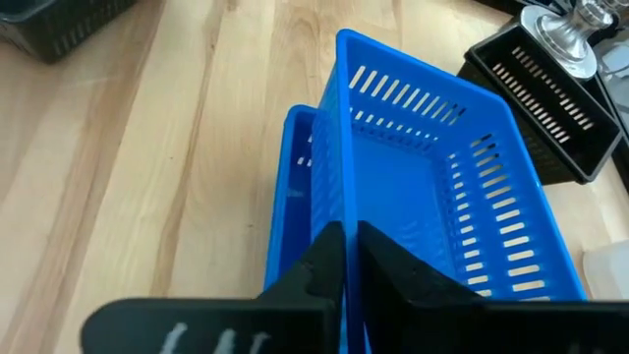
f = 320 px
the spot at pixel (41, 273) vs the spot at pixel (513, 17) nearer: The spot at pixel (41, 273).
depth reading for the spot at pixel (591, 126): 33 centimetres.
the spot at pixel (596, 171)/the spot at pixel (482, 118) closer to camera: The spot at pixel (482, 118).
the spot at pixel (41, 273) to the spot at pixel (591, 126) straight line: 48 centimetres.
the spot at pixel (92, 282) range from camera: 17 centimetres.
